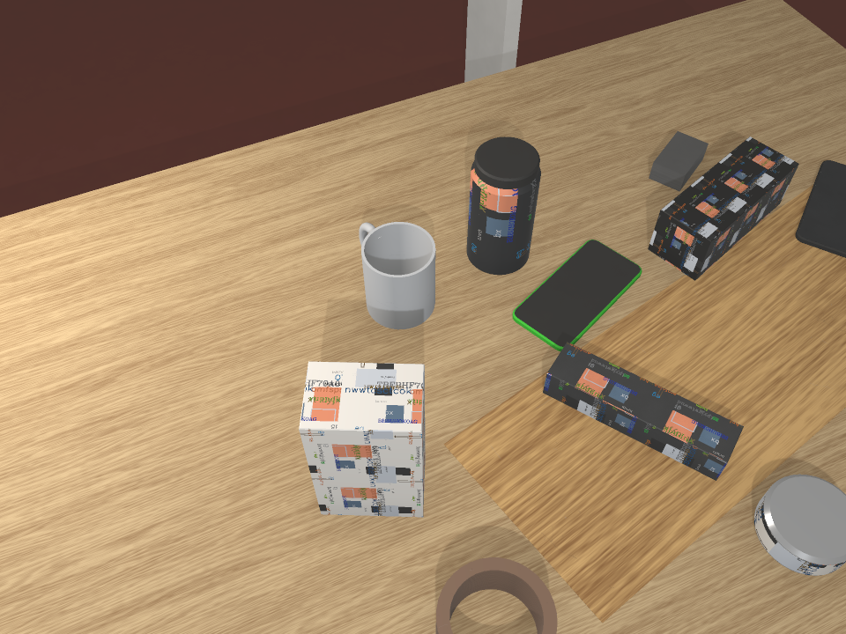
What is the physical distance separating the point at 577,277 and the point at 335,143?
0.377m

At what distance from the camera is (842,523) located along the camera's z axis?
2.334 ft

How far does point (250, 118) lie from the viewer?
2423mm

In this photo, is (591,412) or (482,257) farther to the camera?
(482,257)

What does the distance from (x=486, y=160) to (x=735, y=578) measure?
45.9 centimetres

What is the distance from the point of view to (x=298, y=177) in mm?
1031

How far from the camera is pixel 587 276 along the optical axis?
919 mm

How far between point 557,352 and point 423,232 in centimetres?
19.3

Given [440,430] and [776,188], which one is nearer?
[440,430]

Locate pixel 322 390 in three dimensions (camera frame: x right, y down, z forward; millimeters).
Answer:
(-81, 59, 647)

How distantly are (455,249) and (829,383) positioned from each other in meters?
0.428

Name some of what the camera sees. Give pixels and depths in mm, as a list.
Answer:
- jar [502,204]: 834 mm
- block [678,160]: 1006 mm

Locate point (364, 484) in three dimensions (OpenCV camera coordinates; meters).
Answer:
(-0.051, 0.146, 0.702)

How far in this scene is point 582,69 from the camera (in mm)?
1164

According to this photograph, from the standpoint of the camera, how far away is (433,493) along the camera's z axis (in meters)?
0.768

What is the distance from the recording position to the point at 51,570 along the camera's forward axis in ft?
2.382

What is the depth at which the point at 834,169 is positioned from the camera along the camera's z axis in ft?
3.351

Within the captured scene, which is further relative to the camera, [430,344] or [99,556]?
[430,344]
